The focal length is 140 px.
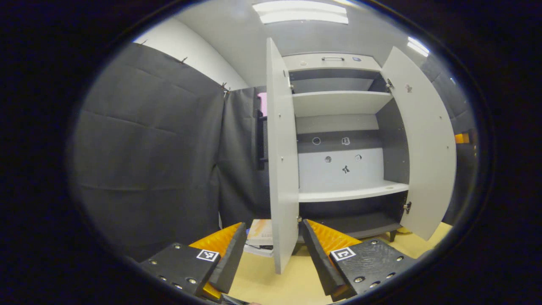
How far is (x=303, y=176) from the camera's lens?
717 millimetres

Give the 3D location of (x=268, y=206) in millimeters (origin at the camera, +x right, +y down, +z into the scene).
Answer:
(-20, 424, 916)

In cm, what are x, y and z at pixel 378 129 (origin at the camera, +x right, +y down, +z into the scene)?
(63.7, -17.0, 60.6)

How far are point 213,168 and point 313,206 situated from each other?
2.582ft

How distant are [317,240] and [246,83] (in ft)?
10.549

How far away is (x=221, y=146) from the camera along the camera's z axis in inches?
42.21

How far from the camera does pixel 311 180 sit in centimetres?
70.2

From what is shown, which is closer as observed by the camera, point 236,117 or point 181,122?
point 181,122

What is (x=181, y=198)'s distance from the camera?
2.246ft

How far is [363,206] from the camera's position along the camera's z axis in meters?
0.554

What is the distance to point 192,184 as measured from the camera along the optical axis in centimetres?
78.5

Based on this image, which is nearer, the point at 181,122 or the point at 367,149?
the point at 367,149

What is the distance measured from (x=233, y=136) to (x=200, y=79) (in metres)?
0.702

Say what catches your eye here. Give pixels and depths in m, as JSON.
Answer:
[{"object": "shelves", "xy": [352, 192], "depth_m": 0.475}]

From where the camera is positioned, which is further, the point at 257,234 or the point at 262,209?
the point at 262,209

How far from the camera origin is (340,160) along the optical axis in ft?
2.184

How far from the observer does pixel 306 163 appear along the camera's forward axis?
71.9 centimetres

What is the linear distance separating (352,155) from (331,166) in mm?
142
